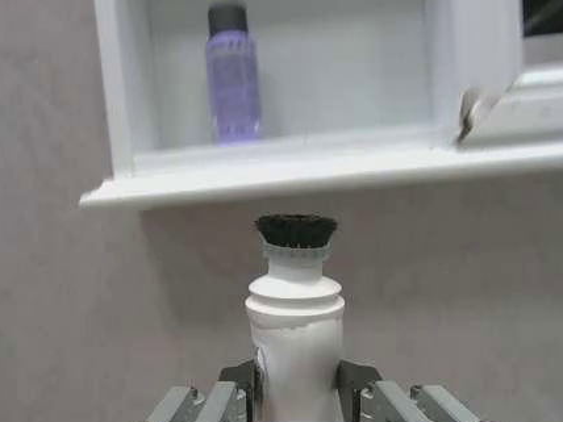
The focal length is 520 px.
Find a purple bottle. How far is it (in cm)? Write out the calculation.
Location: (230, 49)
Endpoints: (226, 1), (237, 140)
Size in pixels = sqrt((237 - 226)**2 + (140 - 1)**2) = 139 px
Physical size ~ 11.7 cm
Depth = focal length * physical size / size in pixels = 520 * 11.7 / 139 = 43.8 cm
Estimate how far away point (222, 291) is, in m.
0.539
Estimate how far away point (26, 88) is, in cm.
53.8
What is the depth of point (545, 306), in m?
0.512
